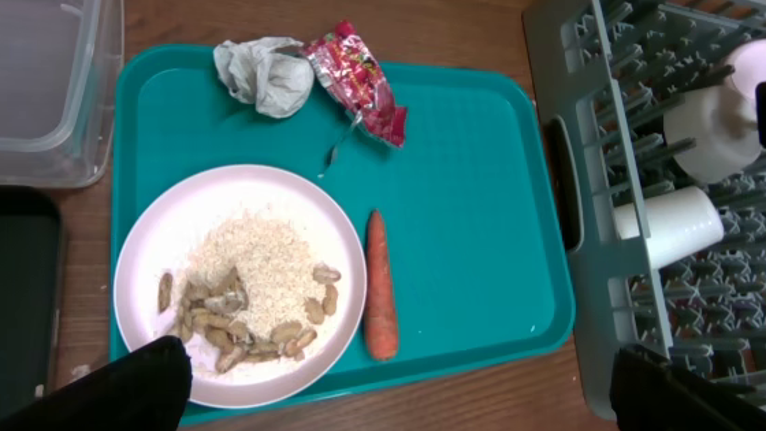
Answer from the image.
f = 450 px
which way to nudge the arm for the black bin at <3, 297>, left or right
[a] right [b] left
[b] left
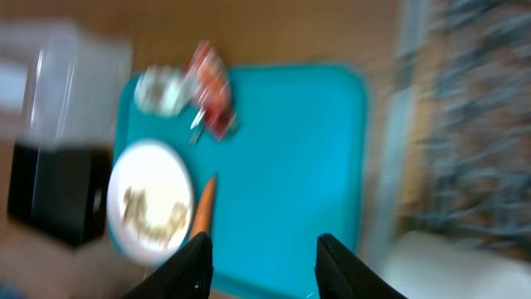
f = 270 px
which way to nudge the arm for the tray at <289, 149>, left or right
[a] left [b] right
[b] right
